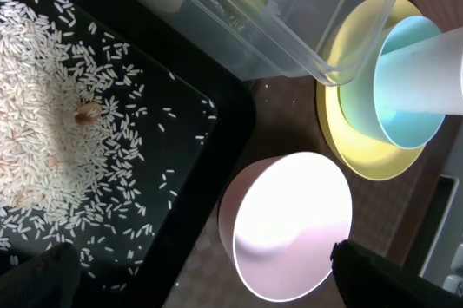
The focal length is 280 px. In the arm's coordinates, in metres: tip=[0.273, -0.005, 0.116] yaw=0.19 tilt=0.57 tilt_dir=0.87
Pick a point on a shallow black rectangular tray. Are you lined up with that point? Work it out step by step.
Shallow black rectangular tray: pixel (223, 165)
Going straight down, the gripper lands at: (127, 185)
Gap right in the image ≈ 0.065 m
Gap up in the image ≈ 0.015 m
Image right, in the arm's axes = (cos(yaw), sin(yaw)) = (cos(0.19), sin(0.19)) = (0.982, 0.189)
Image up, in the arm's axes = (-sin(yaw), cos(yaw)) = (-0.189, 0.982)
Move = gap right × image right + gap up × image up = 0.065 × (0.982, 0.189) + 0.015 × (-0.189, 0.982) = (0.061, 0.027) m
Target = tip + move = (0.273, -0.005) + (0.061, 0.027) = (0.334, 0.022) m
Length of the move = √(0.061² + 0.027²) = 0.067 m
Lined up (within 0.02 m)? 0.067 ≥ 0.02, so no
